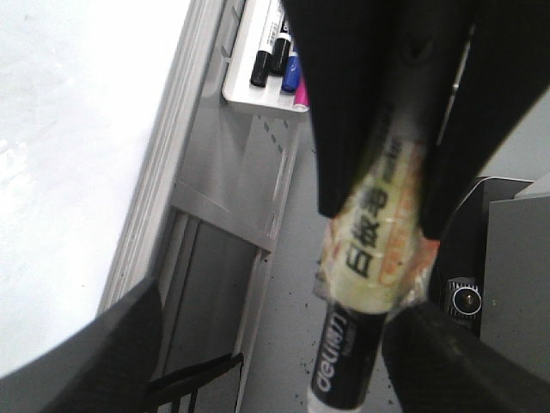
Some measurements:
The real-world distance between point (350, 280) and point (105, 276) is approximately 15.2 cm.
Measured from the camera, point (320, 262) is 11.1 cm away.
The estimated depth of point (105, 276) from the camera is 21.0 cm.
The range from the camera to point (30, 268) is 19.0 cm.
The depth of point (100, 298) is 20.8 cm.
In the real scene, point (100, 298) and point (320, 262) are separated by 14.2 cm, point to point.
